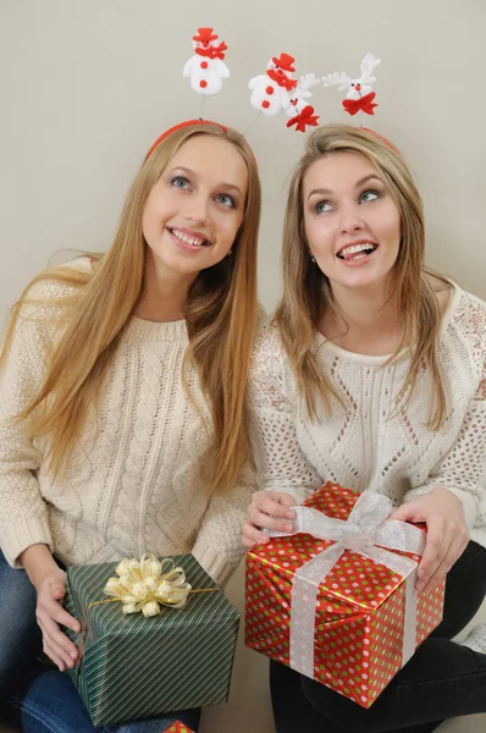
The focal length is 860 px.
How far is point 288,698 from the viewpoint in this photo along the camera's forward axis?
1640 millimetres

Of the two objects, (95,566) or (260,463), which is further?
(260,463)

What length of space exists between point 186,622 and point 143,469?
416 millimetres

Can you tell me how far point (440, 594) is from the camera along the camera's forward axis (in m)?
1.51

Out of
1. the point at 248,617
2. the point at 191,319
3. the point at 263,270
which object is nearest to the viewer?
the point at 248,617

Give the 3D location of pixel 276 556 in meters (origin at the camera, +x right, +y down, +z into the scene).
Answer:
(0.06, 0.31, 1.42)

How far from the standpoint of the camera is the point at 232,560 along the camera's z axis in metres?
1.77

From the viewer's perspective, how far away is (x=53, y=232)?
6.83 ft

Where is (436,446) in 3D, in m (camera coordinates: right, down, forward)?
(0.39, 0.16, 1.72)

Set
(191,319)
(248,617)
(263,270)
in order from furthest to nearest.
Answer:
(263,270) > (191,319) > (248,617)

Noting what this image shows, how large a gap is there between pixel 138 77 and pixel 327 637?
51.7 inches

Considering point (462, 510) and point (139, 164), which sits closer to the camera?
point (462, 510)

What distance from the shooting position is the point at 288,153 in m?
2.02

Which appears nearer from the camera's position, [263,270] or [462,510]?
[462,510]

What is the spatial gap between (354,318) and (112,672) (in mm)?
809

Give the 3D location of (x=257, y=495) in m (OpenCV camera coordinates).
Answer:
(0.03, 0.24, 1.60)

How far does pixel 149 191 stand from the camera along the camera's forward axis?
1657 millimetres

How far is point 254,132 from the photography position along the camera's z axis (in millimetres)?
2012

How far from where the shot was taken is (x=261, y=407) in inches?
69.1

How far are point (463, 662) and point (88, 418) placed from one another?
836 millimetres

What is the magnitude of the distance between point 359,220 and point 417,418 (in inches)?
16.3

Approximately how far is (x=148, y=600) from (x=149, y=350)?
0.54 m

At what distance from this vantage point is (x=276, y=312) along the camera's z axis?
1797 mm
